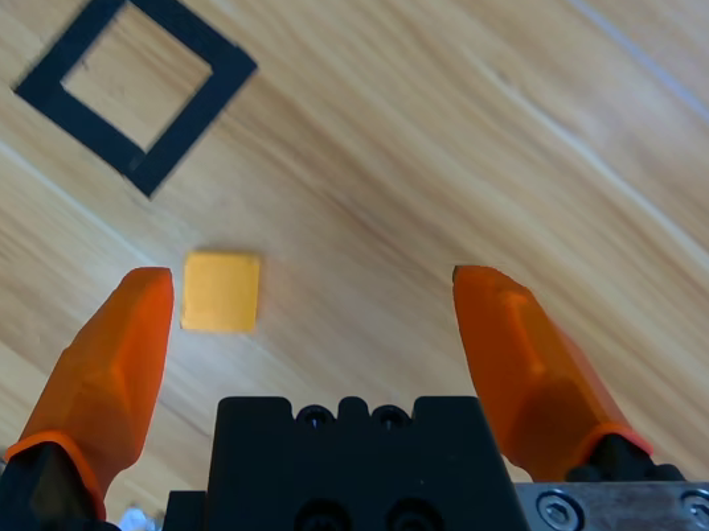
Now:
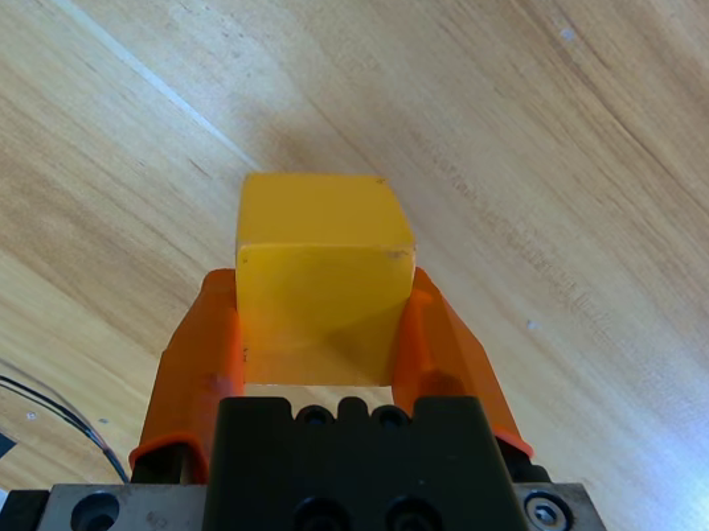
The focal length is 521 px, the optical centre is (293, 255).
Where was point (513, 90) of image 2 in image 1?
[343, 247]
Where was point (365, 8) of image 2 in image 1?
[255, 211]
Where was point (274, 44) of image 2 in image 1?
[208, 232]
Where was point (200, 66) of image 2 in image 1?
[167, 247]
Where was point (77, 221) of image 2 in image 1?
hidden
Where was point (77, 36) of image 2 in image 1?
[99, 235]
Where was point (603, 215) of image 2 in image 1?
[417, 316]
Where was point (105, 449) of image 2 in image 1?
out of view
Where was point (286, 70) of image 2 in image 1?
[215, 246]
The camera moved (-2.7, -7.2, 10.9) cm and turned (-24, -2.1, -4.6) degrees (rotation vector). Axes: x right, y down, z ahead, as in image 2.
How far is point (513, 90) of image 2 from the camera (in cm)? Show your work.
In image 1: (343, 247)
Lens distortion: small
Corrected for the turn = (343, 247) rotated by (24, 2.1, 4.6) degrees = (379, 19)
Parallax in x = 379 - 513 = -134 px
Pixels from centre = 379 - 293 = 86 px
Depth = (focal length × move right - pixels from centre × move ahead) / parallax = (521 × (-2.7) - 86 × 10.9) / (-134) = (-1406.7 - 937.4) / (-134) = -2344.1 / (-134) = 17.5 cm
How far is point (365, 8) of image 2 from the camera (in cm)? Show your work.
In image 1: (255, 211)
Lens distortion: small
Corrected for the turn = (255, 211) rotated by (24, 2.1, 4.6) degrees = (284, -34)
Parallax in x = 284 - 365 = -81 px
Pixels from centre = 284 - 293 = -9 px
Depth = (focal length × move right - pixels from centre × move ahead) / parallax = (521 × (-2.7) - (-9) × 10.9) / (-81) = (-1406.7 - (-98.1)) / (-81) = -1308.6 / (-81) = 16.2 cm
